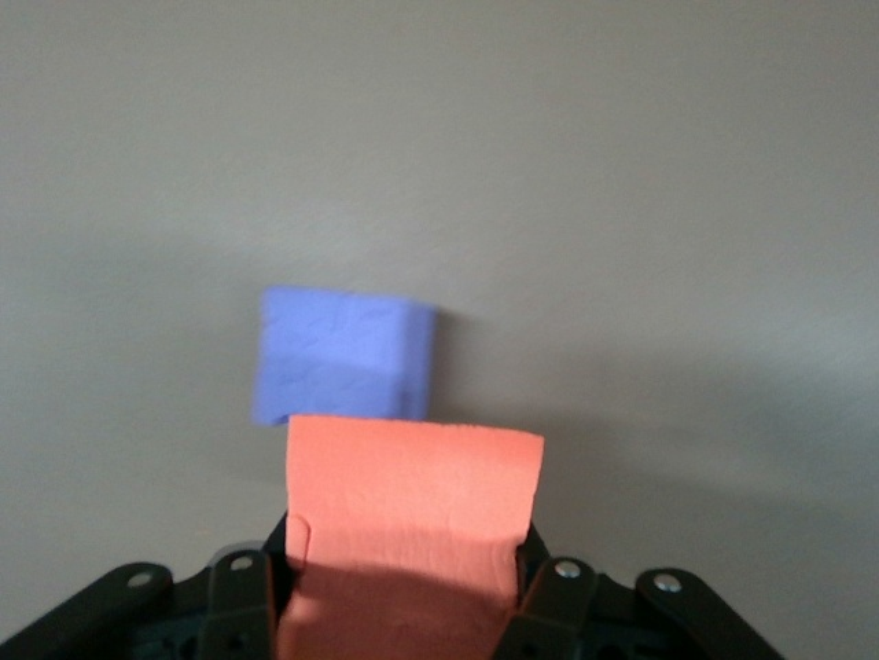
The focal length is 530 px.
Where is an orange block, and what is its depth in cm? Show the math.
Location: (409, 512)
Opposite edges: (287, 536), (513, 548)
Apparent size = √((513 − 287)² + (548 − 536)²) = 226 px
True size ≈ 5.4 cm
Distance from the camera = focal length × true size / apparent size = 530 × 5.4 / 226 = 12.7 cm
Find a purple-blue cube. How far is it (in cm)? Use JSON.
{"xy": [339, 354], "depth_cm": 21.8}
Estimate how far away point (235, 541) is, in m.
0.294
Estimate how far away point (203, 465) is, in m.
0.296
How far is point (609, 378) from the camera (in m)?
0.254
